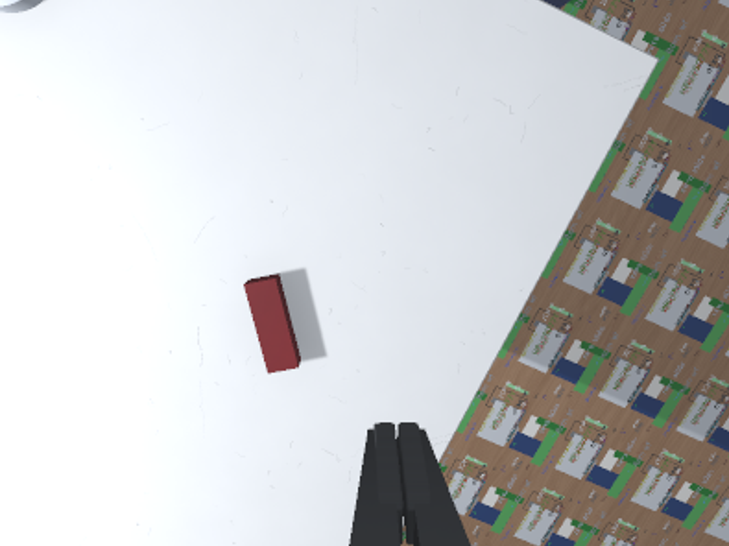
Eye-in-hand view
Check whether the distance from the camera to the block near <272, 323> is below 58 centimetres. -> Yes
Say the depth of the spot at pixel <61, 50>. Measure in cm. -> Roughly 37.6 centimetres
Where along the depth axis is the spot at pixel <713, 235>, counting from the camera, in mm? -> Roughly 1299 millimetres
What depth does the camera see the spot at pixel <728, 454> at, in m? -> Roughly 1.474 metres
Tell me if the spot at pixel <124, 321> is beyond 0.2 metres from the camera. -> Yes
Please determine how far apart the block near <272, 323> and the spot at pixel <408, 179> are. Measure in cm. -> Roughly 17.0 centimetres
